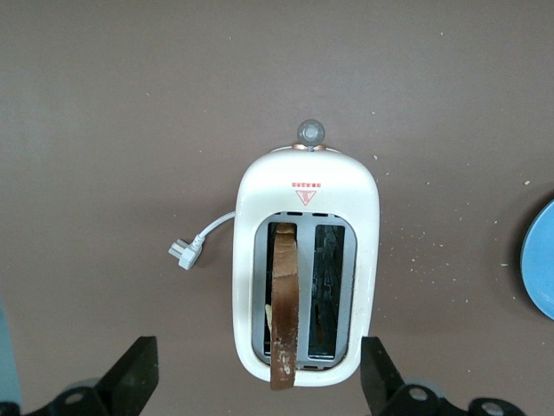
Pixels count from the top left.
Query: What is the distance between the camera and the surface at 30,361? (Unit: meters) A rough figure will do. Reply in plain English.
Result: From the lens, the surface at 30,361 is about 0.52 m away.
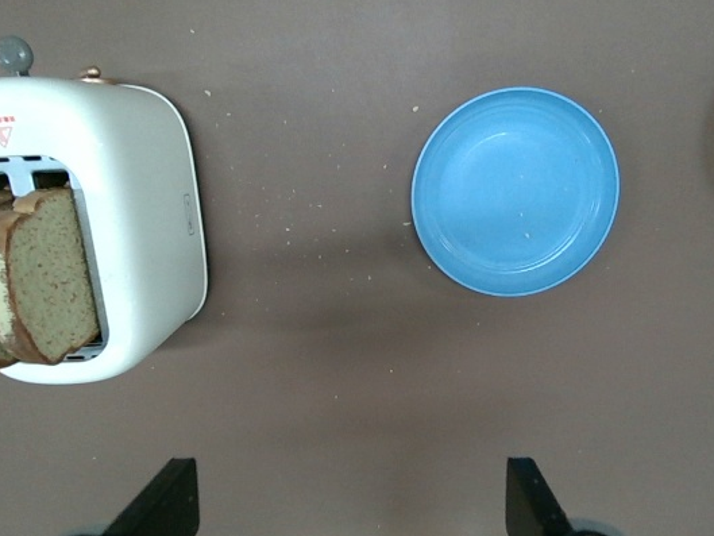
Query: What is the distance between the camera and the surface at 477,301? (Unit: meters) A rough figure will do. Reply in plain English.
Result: From the lens, the surface at 477,301 is about 0.54 m away.
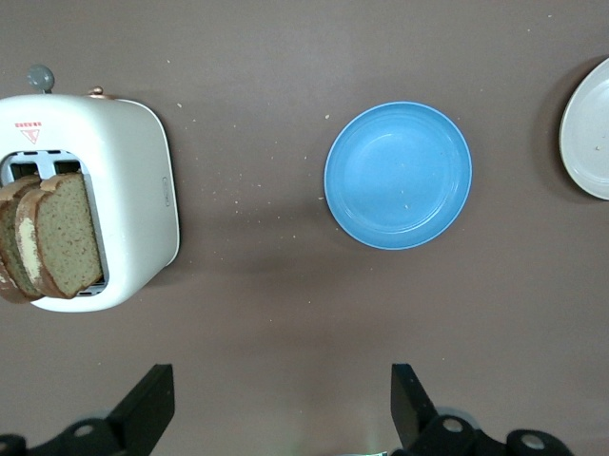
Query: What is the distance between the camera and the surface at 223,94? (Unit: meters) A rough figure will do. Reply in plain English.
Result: From the lens, the surface at 223,94 is about 0.48 m away.
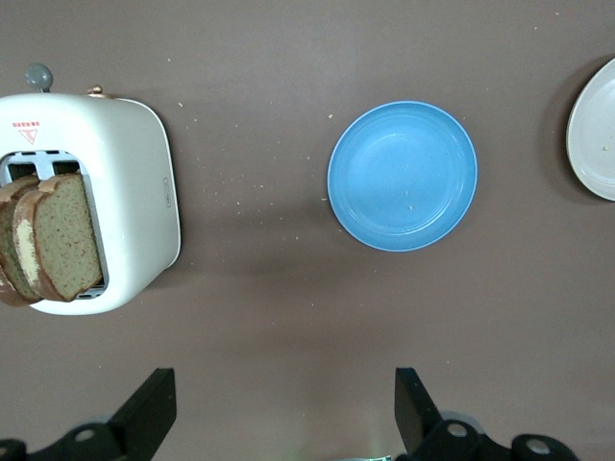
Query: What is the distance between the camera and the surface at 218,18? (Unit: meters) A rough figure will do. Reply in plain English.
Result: From the lens, the surface at 218,18 is about 0.46 m away.
